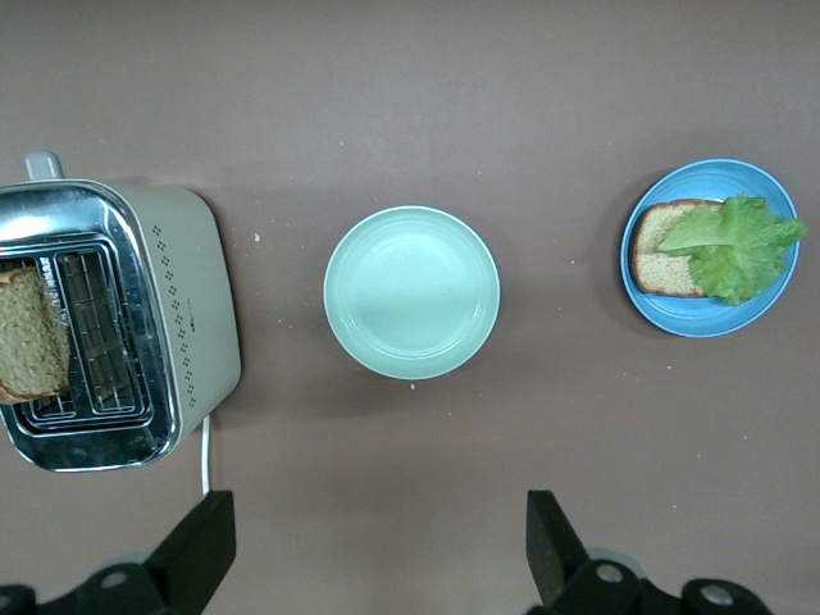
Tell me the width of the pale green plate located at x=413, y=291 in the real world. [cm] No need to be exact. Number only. 20
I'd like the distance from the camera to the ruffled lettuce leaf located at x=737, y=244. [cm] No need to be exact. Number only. 54
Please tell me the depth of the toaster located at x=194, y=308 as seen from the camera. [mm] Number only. 474
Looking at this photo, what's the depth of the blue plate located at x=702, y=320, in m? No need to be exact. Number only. 0.58
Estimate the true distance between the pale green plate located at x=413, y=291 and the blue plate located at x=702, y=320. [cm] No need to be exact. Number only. 34
